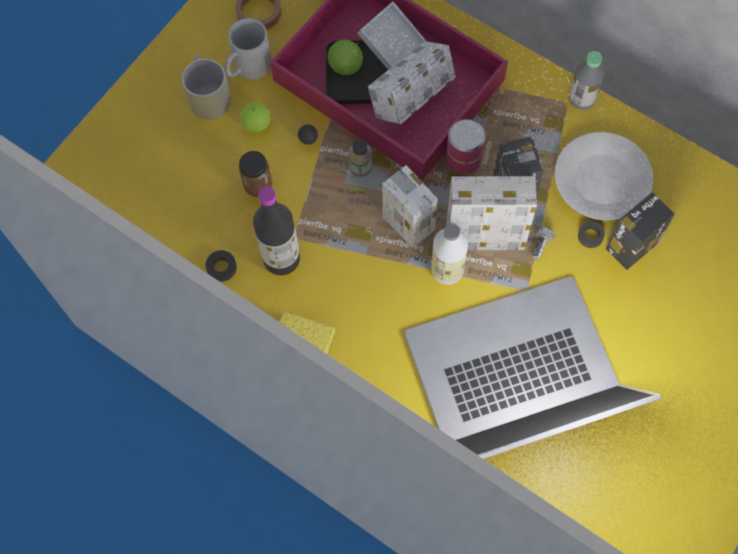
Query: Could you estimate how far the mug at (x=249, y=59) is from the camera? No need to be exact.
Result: 2.4 m.
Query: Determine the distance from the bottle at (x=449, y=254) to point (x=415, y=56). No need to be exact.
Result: 0.5 m.
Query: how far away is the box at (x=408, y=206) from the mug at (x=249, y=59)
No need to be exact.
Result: 0.5 m.
